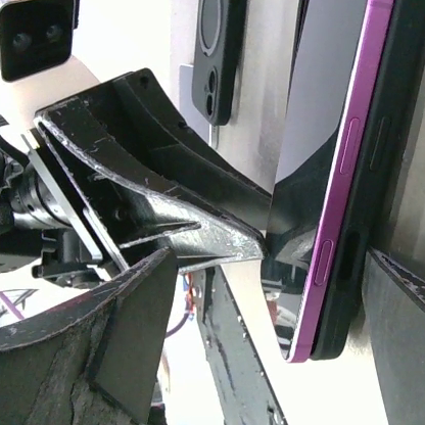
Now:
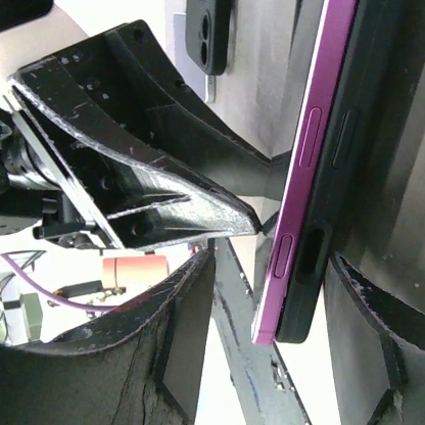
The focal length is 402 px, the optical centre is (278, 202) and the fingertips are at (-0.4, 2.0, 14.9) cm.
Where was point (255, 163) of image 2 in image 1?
[257, 198]
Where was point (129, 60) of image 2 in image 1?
[135, 104]
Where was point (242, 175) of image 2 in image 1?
[244, 210]
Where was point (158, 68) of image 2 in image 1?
[163, 112]
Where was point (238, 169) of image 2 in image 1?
[240, 204]
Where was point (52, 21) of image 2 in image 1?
[69, 69]
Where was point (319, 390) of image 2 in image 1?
out of view
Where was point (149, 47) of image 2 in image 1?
[154, 92]
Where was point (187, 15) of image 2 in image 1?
[194, 70]
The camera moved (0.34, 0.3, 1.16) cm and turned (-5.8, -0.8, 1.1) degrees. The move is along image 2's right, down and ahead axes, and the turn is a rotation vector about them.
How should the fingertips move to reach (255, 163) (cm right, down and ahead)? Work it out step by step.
In image 1: (257, 198)
Lens distortion: small
Corrected for the turn = (257, 198) rotated by (5.8, 0.8, -1.1) degrees = (262, 157)
Parallax in x = 262 − 255 = 7 px, too small to triangulate
Estimated depth ≈ 20.1 cm
Right of the camera = (x − centre x) × depth ÷ focal length = (255 − 278) × 20.1 ÷ 402 = -1.2 cm
Down from the camera = (y − centre y) × depth ÷ focal length = (163 − 202) × 20.1 ÷ 402 = -2.0 cm
Offset = (right, down, depth) − fingertips = (-1.2, -2.0, 20.1) − (-0.4, 2.0, 14.9) = (-0.8, -4.0, 5.2) cm
Would the fingertips close on that exact spot? no
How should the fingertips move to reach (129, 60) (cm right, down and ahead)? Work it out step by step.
In image 1: (135, 104)
Lens distortion: too large to triangulate
Estimated depth ≈ 20.4 cm
Right of the camera ≈ -7.7 cm
Down from the camera ≈ -7.3 cm
Offset = (right, down, depth) − fingertips = (-7.7, -7.3, 20.4) − (-0.4, 2.0, 14.9) = (-7.3, -9.3, 5.5) cm
Would the fingertips close on that exact spot? no
